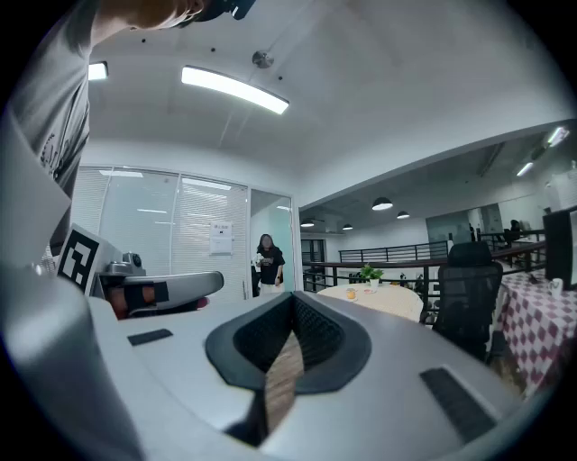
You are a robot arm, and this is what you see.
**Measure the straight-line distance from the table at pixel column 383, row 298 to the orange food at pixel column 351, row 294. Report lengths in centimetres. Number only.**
30.9

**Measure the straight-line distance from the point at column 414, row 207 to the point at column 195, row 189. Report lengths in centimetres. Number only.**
807.8

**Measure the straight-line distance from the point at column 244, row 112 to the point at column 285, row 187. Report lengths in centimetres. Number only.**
171.6

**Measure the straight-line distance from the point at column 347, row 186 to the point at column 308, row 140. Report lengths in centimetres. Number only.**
164.4

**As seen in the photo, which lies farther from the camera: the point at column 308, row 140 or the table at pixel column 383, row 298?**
point at column 308, row 140

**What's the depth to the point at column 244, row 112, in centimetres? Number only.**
201.6

